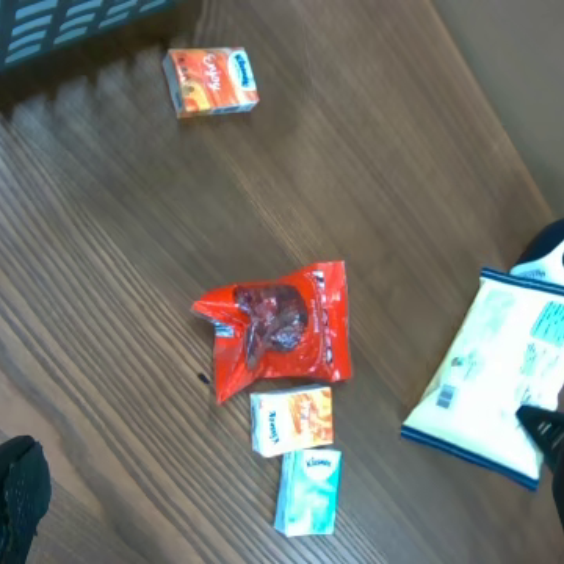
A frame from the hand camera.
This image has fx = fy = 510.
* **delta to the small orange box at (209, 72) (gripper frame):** 0.080 m left, then 0.043 m up, then 0.400 m forward
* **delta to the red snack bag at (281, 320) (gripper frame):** 0.017 m left, then 0.143 m down, then 0.298 m forward
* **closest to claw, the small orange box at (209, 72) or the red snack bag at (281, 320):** the red snack bag
